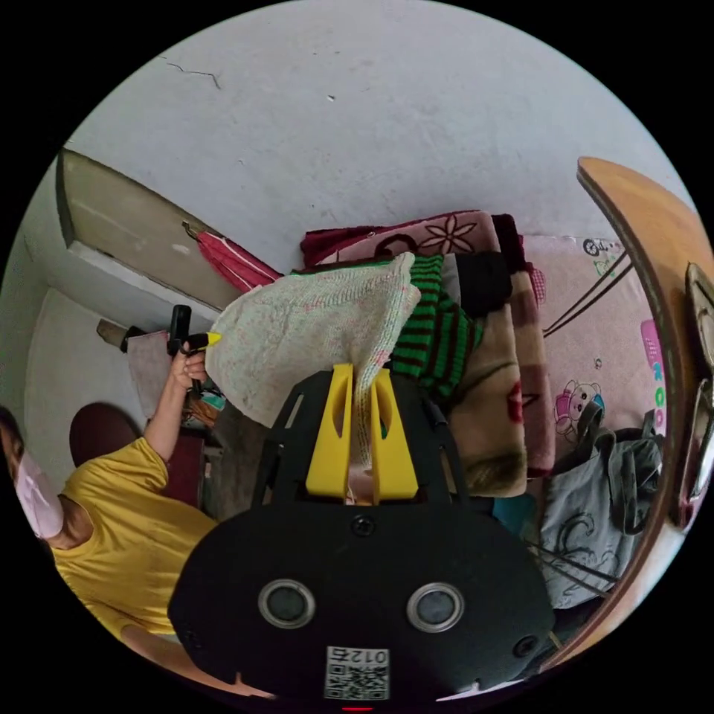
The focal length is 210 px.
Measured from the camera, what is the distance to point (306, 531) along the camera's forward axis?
0.043 m

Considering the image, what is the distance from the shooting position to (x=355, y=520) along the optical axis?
0.046m

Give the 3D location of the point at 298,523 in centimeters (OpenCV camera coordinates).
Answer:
(-1.4, 4.1, 4.4)

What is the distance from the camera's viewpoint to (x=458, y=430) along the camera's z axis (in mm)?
278

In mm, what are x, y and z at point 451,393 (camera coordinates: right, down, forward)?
(140, 41, 281)

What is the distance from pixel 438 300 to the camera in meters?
0.290

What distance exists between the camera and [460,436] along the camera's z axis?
272 mm

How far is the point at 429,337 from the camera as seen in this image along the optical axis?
26.5cm

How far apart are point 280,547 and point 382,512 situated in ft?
0.092

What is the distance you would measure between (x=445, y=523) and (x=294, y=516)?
0.040m

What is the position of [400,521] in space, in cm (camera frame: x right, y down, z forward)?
(1.2, 4.1, 4.5)

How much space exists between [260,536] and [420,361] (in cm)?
25.1

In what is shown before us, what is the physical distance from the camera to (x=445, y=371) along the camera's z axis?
270mm

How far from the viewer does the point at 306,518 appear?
4.6 cm

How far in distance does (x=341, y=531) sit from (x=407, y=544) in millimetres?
17

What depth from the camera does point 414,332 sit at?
0.276m
